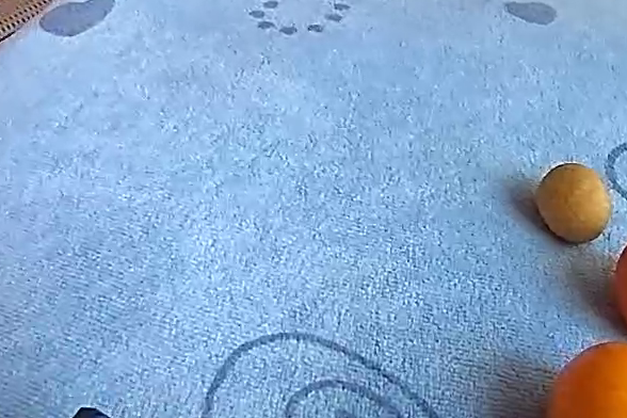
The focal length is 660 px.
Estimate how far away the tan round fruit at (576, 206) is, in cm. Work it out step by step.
Actual size ≈ 2.8 cm
Edges: (556, 166), (592, 239)
Size in the image = √((592 - 556)² + (239 - 166)²) = 81 px
Depth = focal length · actual size / size in the image = 660 · 2.8 / 81 = 22.8 cm
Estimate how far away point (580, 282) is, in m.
0.212
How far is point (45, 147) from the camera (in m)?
0.207
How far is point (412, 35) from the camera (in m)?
0.302
